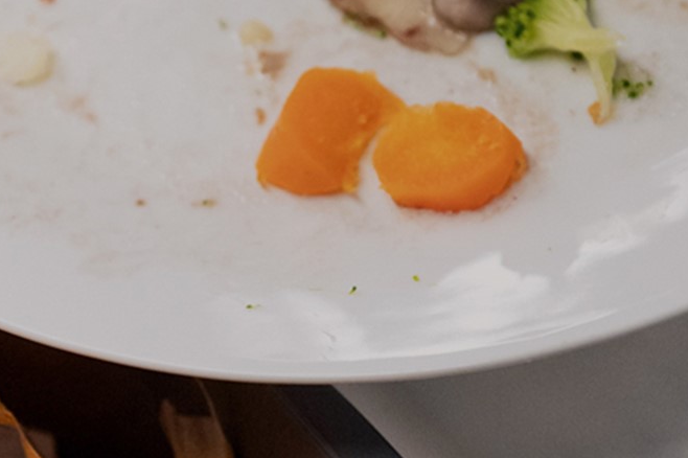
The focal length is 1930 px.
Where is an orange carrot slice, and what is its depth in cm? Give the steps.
Location: (446, 158)
Edge pixels: (374, 158), (525, 158)
Apparent size = 525 - 374 = 151 px
Actual size ≈ 2.9 cm
Distance = focal length * actual size / apparent size = 1930 * 2.9 / 151 = 37.1 cm
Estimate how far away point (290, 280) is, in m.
0.350
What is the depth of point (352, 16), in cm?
41.0
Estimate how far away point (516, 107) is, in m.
0.389
